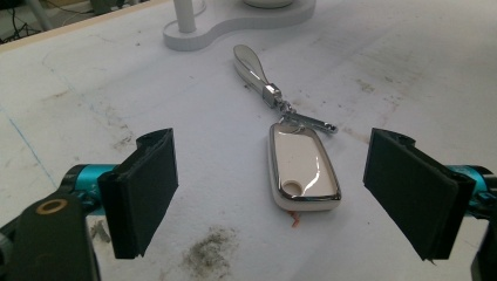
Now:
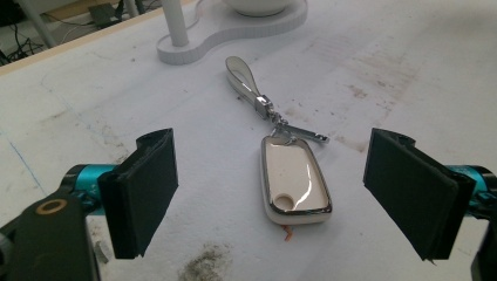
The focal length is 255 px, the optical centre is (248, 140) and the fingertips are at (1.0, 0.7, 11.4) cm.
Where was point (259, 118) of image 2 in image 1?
[266, 107]
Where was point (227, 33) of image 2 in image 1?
[235, 22]
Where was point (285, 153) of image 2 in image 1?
[293, 141]
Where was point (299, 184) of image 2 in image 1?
[307, 171]
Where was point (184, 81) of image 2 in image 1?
[190, 67]
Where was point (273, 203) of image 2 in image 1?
[282, 188]
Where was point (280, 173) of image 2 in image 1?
[288, 161]
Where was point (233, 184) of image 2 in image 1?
[240, 169]
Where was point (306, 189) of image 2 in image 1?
[314, 176]
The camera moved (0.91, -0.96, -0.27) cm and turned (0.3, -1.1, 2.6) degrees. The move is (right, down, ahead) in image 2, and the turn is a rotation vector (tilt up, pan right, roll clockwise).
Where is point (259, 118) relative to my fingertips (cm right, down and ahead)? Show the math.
Match in image 1: (266, 107)
Lens distortion: small
Corrected for the turn = (266, 107) rotated by (-0.3, 1.1, -2.6) degrees = (269, 107)
Parallax in y = 107 - 118 = -11 px
Pixels from centre = 107 - 140 = -33 px
Depth = (focal length * move down - pixels from centre * move ahead) / parallax = (255 * (-0.96) - (-33) * (-0.27)) / (-11) = (-244.8 - 8.91) / (-11) = -253.71 / (-11) = 23.1 cm
Right of the camera = (x - centre x) * depth / focal length = (259 - 248) * 23.1 / 255 = 1.0 cm
Down from the camera = (y - centre y) * depth / focal length = (118 - 140) * 23.1 / 255 = -2.0 cm
From the fingertips = (right, down, depth) - fingertips = (1.0, -2.0, 23.1) - (1.0, 0.7, 11.4) = (0.0, -2.7, 11.7) cm
Is that point where the fingertips would close? no
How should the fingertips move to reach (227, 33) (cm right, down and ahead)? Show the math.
Match in image 1: (235, 22)
Lens distortion: small
Corrected for the turn = (235, 22) rotated by (-0.3, 1.1, -2.6) degrees = (235, 24)
Parallax in y = 24 - 33 = -9 px, too small to triangulate
Depth by eye ~ 32.4 cm
Right of the camera = (x - centre x) * depth / focal length = (227 - 248) * 32.4 / 255 = -2.7 cm
Down from the camera = (y - centre y) * depth / focal length = (33 - 140) * 32.4 / 255 = -13.6 cm
From the fingertips = (right, down, depth) - fingertips = (-2.7, -13.6, 32.4) - (1.0, 0.7, 11.4) = (-3.7, -14.3, 21.0) cm
Is that point where the fingertips would close? no
